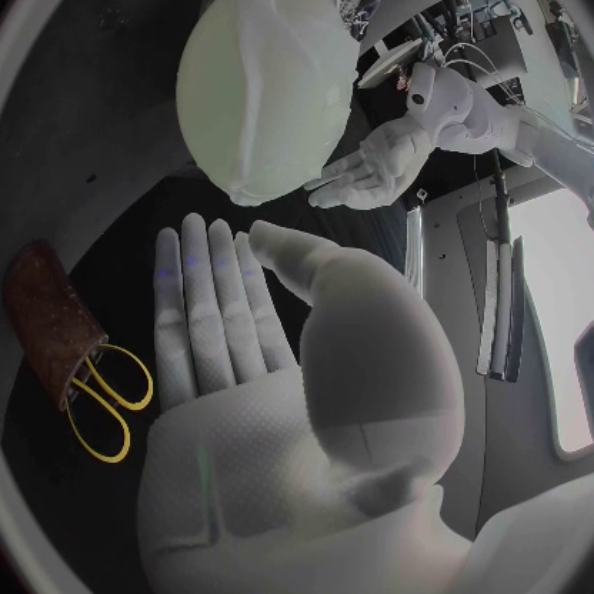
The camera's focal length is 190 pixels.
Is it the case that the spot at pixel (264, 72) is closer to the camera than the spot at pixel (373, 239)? yes
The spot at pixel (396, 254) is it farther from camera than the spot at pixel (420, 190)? no
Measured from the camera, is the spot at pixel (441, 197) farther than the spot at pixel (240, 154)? yes
